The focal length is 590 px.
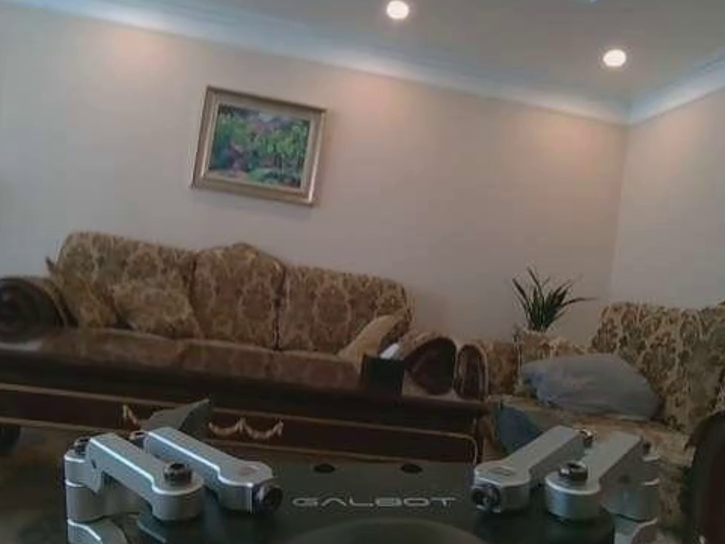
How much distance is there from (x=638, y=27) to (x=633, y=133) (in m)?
1.003

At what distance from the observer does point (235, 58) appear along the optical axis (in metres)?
3.584

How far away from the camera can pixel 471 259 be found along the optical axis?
152.24 inches

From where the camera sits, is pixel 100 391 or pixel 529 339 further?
pixel 529 339

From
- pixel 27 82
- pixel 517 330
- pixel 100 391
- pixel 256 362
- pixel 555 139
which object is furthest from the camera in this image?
pixel 555 139

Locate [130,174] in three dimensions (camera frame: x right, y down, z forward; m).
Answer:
(-1.378, -0.582, 3.413)

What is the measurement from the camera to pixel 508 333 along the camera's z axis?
3.683 m

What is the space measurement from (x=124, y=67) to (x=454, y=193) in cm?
217.9

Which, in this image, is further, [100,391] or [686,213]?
[686,213]

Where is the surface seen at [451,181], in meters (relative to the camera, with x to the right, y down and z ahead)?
(0.568, -0.584, 3.860)

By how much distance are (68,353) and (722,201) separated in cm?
330.7

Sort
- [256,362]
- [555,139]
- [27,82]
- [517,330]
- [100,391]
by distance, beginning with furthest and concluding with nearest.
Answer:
[555,139] → [27,82] → [517,330] → [256,362] → [100,391]

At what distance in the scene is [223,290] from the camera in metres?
3.238

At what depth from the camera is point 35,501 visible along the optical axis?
1.707 metres

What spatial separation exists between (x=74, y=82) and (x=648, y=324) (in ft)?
10.823

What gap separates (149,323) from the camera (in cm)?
284.5

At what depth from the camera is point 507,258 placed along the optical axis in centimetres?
392.4

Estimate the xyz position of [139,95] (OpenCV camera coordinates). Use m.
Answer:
(-1.335, -1.057, 3.442)

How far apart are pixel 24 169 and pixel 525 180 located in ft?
10.183

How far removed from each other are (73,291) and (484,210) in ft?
8.280

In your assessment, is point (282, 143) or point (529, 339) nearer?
point (529, 339)

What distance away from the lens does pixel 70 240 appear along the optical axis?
3.084 metres

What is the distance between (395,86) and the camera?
12.479 feet
